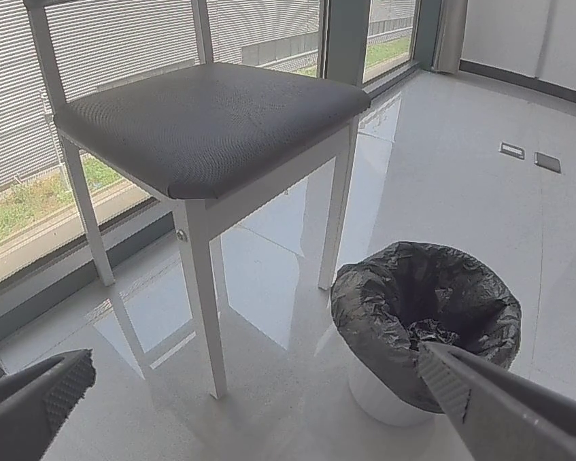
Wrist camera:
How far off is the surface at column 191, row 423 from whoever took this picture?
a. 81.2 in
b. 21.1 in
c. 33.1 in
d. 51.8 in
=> b
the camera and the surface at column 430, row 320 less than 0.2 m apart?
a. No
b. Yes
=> a
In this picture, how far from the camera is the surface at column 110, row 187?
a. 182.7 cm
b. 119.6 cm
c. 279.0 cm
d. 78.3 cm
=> d
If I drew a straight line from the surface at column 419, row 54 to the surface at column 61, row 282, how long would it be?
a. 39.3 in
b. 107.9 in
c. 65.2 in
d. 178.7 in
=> b
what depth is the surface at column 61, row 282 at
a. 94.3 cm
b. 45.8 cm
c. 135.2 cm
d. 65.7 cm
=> d
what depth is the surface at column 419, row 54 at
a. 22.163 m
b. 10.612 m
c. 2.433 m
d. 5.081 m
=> c
